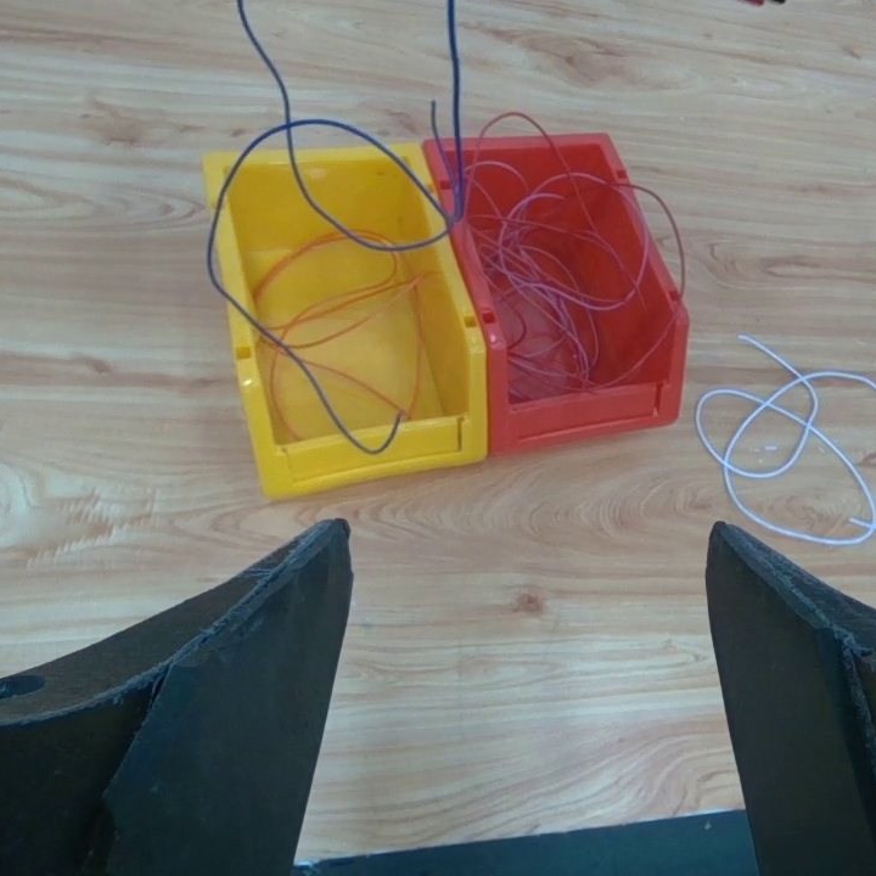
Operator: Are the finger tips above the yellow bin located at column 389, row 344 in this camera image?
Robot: no
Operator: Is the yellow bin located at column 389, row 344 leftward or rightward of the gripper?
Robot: left
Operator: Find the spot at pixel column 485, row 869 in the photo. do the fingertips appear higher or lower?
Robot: higher
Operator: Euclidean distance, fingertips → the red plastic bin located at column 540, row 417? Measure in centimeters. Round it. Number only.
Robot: 29
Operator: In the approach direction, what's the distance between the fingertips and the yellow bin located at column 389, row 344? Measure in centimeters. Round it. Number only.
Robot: 27
